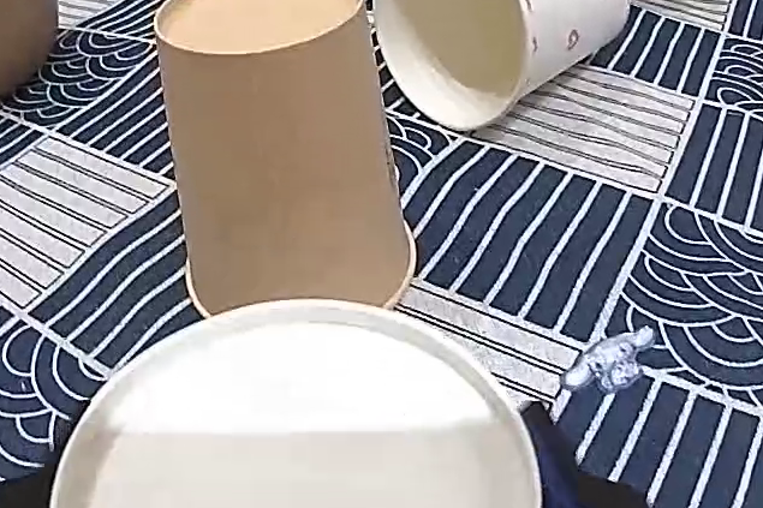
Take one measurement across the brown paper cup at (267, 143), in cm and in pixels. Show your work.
Actual span ≈ 5.4 cm
Endpoints: (173, 157), (387, 127)
Apparent span = sqrt((387 - 173)^2 + (157 - 127)^2) = 216 px
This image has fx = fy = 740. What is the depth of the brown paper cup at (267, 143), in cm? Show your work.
Distance from the camera = focal length * actual span / apparent span = 740 * 5.4 / 216 = 18.5 cm
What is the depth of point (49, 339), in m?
0.215
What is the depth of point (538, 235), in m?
0.225
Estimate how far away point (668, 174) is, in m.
0.242
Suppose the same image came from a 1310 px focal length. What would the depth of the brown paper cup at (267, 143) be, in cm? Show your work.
Distance from the camera = focal length * actual span / apparent span = 1310 * 5.4 / 216 = 32.8 cm
